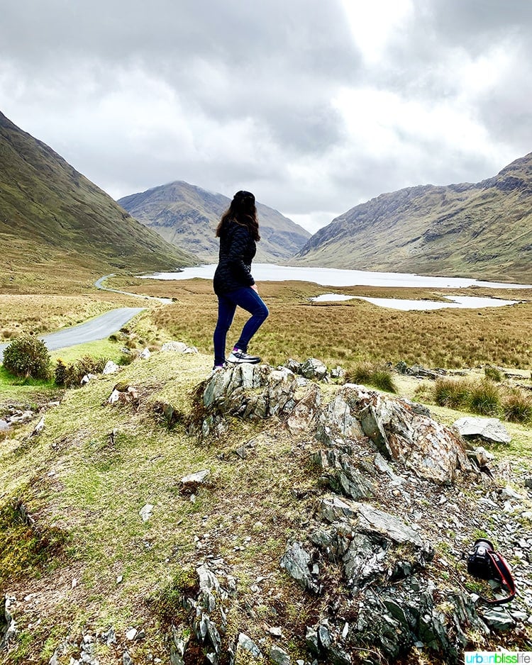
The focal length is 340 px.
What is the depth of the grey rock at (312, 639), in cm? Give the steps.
Edge pixels: (310, 627), (315, 654)
True size ≈ 30.7 cm
Apparent size = sqrt((315 - 310)^2 + (654 - 627)^2) = 27 px
Depth = focal length * true size / apparent size = 340 * 30.7 / 27 = 386.6 cm
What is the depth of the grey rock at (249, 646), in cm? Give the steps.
Edge pixels: (237, 642), (261, 655)
True size ≈ 31.3 cm
Apparent size = sqrt((261 - 237)^2 + (655 - 642)^2) = 27 px
Depth = focal length * true size / apparent size = 340 * 31.3 / 27 = 394.1 cm
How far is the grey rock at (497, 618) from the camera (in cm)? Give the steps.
Edge pixels: (483, 619), (514, 620)
True size ≈ 34.8 cm
Apparent size = sqrt((514 - 483)^2 + (620 - 619)^2) = 31 px
Depth = focal length * true size / apparent size = 340 * 34.8 / 31 = 381.7 cm
